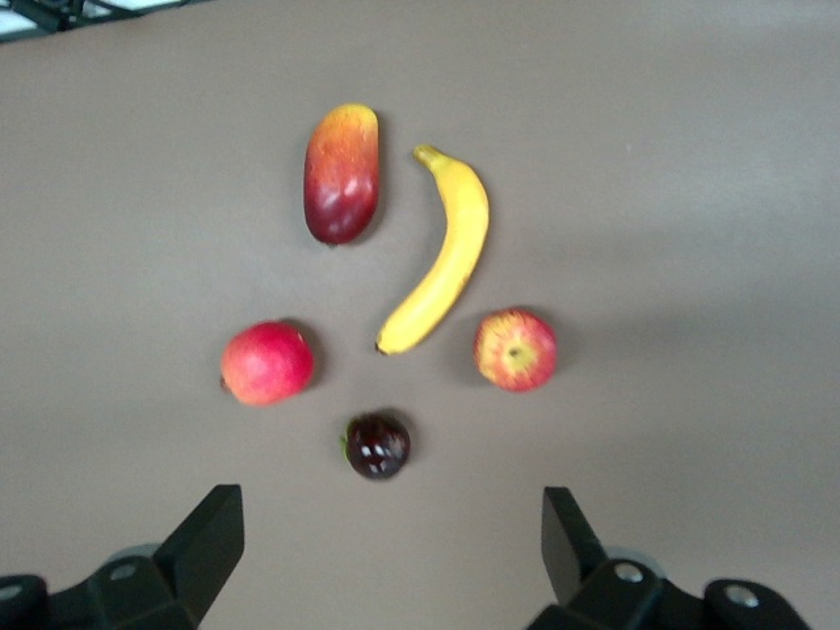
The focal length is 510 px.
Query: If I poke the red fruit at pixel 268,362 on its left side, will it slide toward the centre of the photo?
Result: yes
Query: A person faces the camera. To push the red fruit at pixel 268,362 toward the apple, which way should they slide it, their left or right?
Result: left
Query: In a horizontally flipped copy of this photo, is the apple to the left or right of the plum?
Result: left
